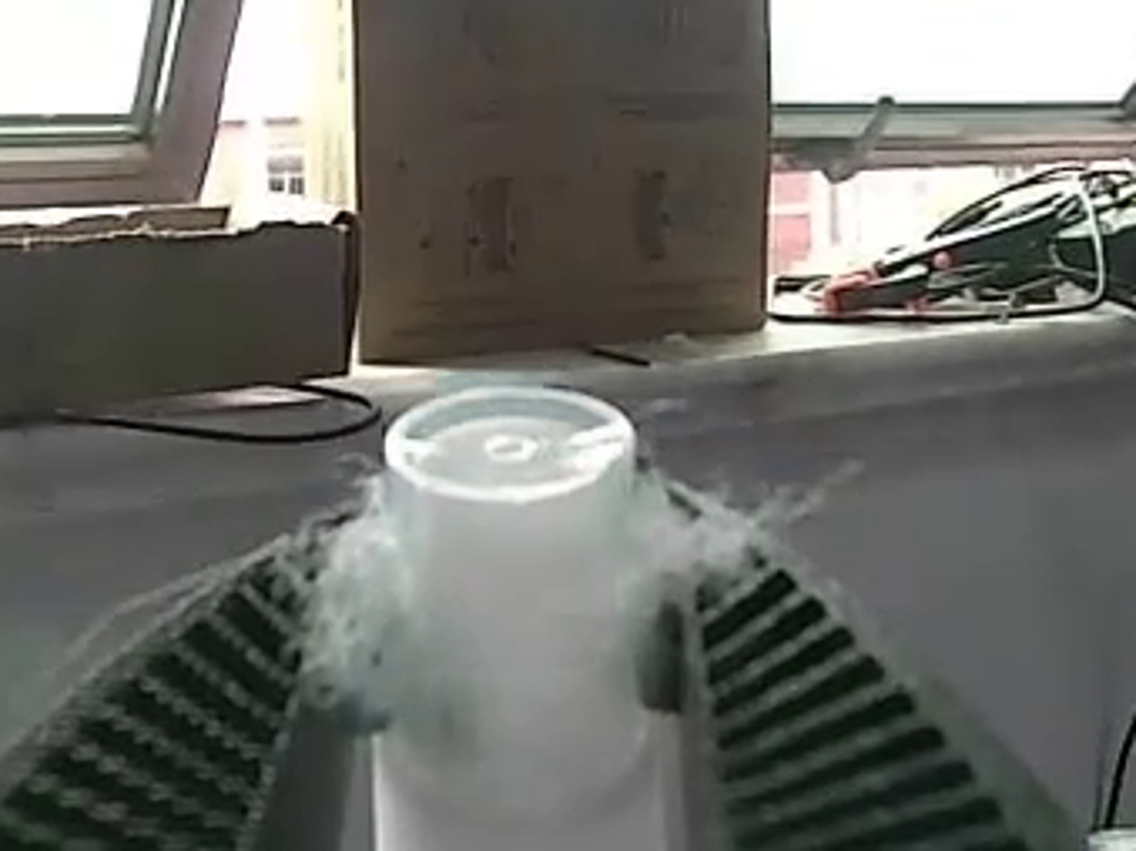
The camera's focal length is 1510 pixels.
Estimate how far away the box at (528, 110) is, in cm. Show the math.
Physical size ≈ 19.7 cm
Edges: (309, 110), (769, 110)
Size in pixels = 769 − 309 = 460 px
Depth = focal length × physical size / size in pixels = 1510 × 19.7 / 460 = 64.7 cm
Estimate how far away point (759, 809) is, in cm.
9.4
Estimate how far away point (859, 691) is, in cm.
10.3
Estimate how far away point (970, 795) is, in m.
0.09
